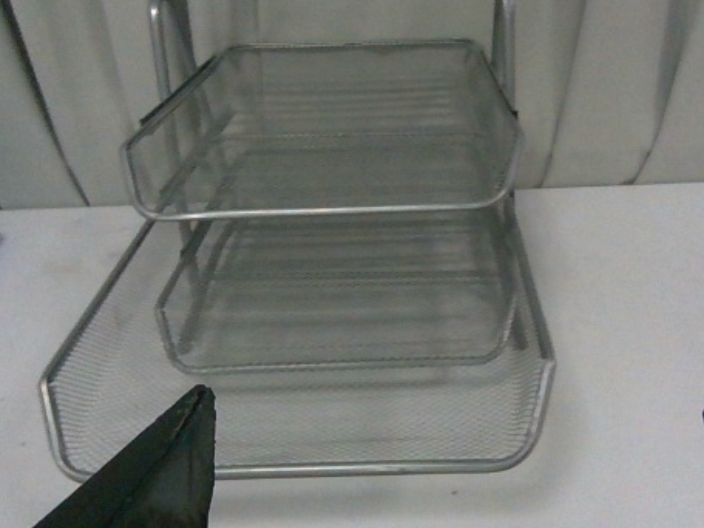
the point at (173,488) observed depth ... 0.086 m
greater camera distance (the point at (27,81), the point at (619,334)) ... the point at (27,81)
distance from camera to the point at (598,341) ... 0.515 m
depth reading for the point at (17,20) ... 0.640 m
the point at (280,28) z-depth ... 0.640 m
